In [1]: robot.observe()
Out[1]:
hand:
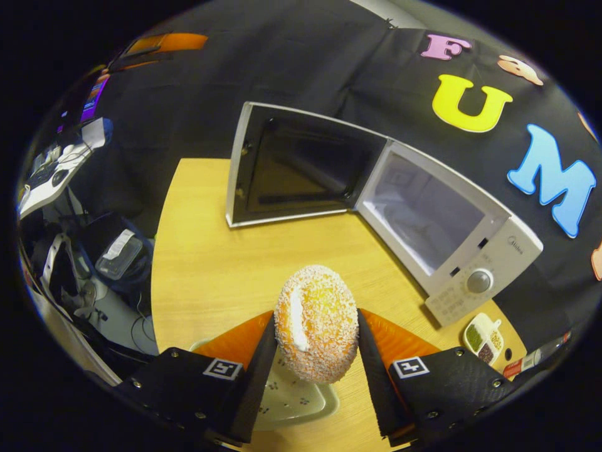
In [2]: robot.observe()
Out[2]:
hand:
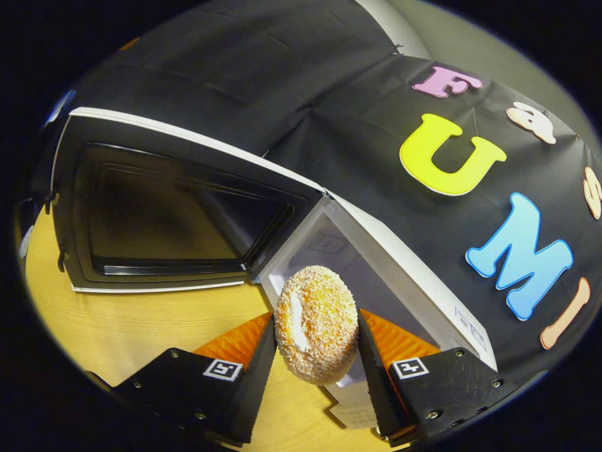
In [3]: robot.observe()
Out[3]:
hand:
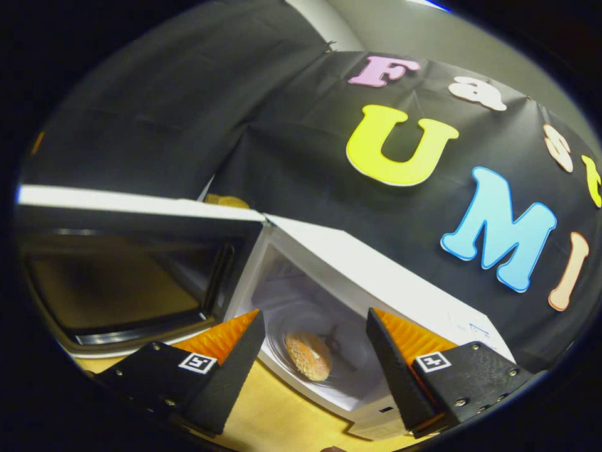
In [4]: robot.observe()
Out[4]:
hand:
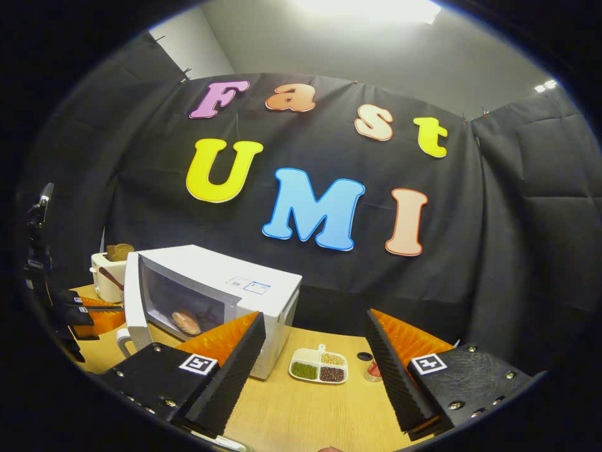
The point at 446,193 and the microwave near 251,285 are 824 mm apart.
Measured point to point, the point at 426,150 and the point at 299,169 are 576 mm apart.
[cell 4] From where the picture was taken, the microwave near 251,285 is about 409 mm away.
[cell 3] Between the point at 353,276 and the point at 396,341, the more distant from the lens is the point at 353,276.
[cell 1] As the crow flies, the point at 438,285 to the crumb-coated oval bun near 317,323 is 318 mm.
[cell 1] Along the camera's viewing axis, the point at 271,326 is 117 mm out.
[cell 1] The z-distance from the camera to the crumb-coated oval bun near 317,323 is 109 mm.
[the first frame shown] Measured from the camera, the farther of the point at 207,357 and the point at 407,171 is the point at 407,171.
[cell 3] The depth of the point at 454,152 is 422 mm.
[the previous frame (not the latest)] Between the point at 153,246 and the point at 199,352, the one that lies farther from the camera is the point at 153,246.
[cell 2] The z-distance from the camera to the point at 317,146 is 776 mm.
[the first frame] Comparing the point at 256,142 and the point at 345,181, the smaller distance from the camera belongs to the point at 256,142.
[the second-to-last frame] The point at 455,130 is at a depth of 417 mm.
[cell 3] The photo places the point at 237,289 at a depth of 258 mm.
